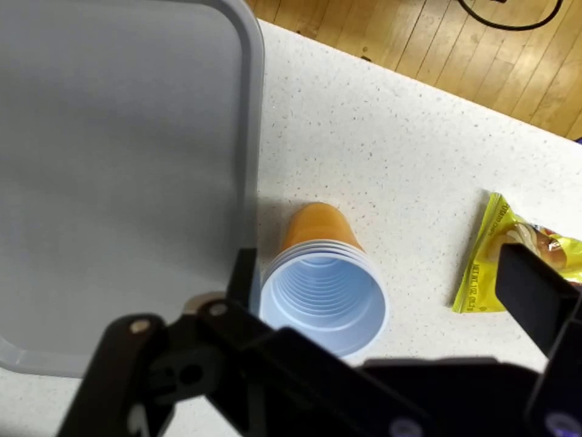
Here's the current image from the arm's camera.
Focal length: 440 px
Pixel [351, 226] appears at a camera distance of 43.0 cm.
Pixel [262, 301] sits 32.7 cm from the camera.
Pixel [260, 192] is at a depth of 42.2 cm.
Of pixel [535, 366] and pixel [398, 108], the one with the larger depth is pixel [535, 366].
